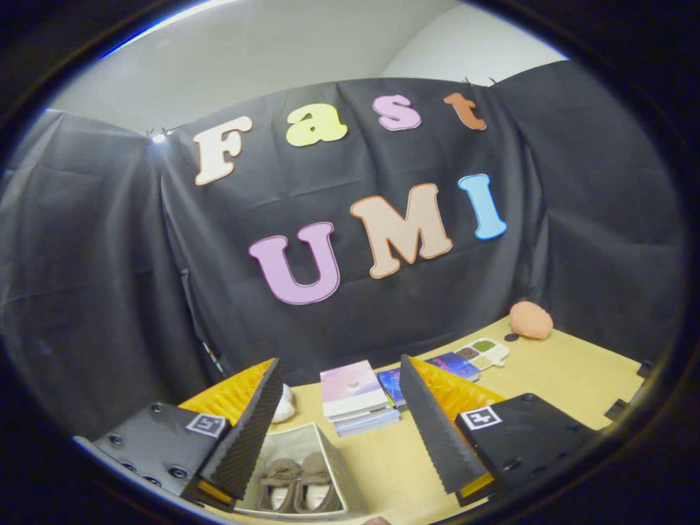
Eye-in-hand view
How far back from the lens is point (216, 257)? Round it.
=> It's 81 centimetres away.
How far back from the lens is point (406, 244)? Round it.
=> It's 86 centimetres away.
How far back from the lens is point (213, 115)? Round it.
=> It's 75 centimetres away.
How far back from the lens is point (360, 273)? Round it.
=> It's 86 centimetres away.
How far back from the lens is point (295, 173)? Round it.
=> It's 81 centimetres away.
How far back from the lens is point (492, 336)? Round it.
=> It's 72 centimetres away.
